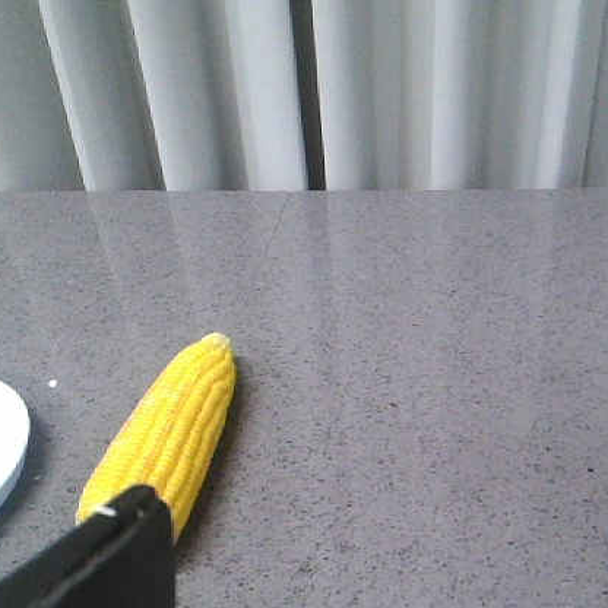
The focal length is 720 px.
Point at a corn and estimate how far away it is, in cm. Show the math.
Location: (162, 446)
Endpoints: (128, 419), (213, 453)
Apparent span = √((213 − 128)² + (453 − 419)²) = 92 px
Real span ≈ 4.7 cm
Depth = focal length × real span ÷ apparent span = 720 × 4.7 ÷ 92 = 36.8 cm
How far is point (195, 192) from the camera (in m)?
0.764
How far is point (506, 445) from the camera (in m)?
0.427
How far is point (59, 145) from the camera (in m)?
0.778
